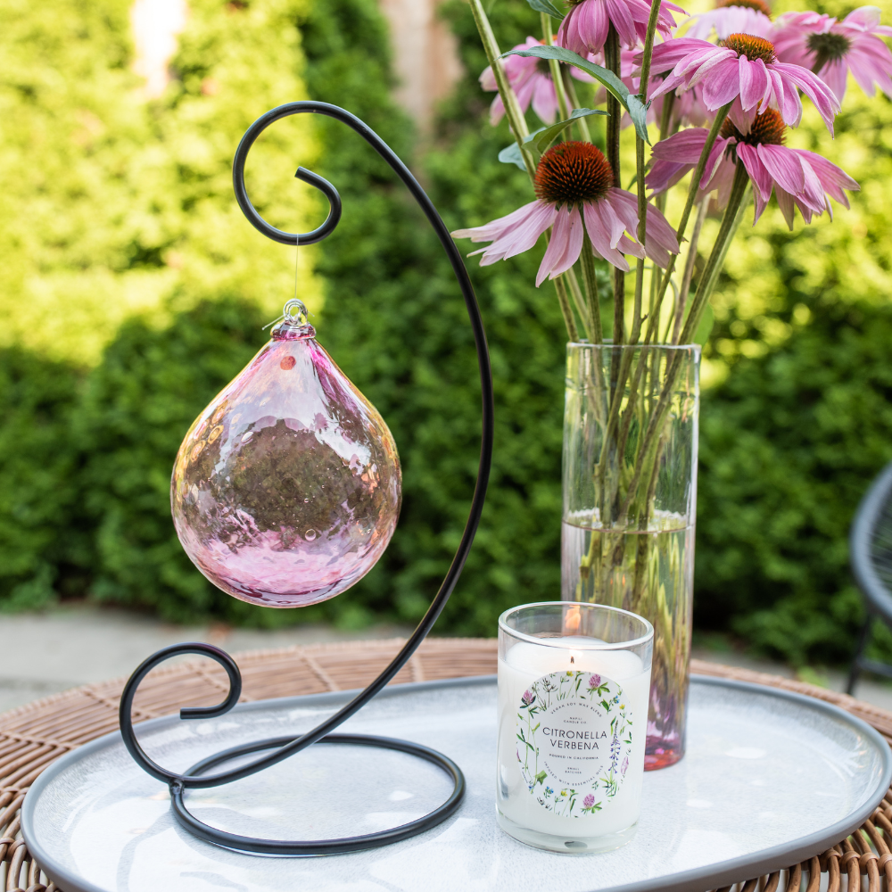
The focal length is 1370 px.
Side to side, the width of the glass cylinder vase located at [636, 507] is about 7 centimeters.
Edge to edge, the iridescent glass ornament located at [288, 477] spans 10 centimeters.
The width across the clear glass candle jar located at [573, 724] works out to 7 centimeters.
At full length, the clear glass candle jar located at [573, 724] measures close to 11 centimeters.
